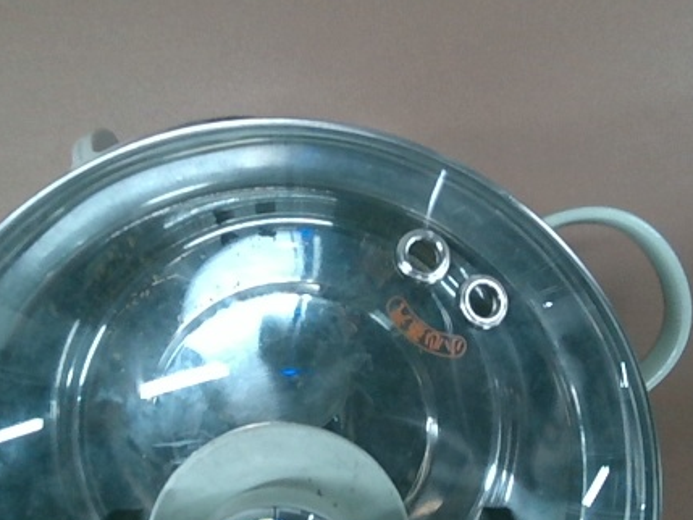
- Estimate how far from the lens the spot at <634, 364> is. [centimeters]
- Maybe 18.7 cm.
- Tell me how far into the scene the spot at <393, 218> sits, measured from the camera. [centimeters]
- Looks like 19.5 cm.
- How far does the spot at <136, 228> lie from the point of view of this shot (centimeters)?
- It's about 19.4 cm away.
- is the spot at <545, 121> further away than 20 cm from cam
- Yes
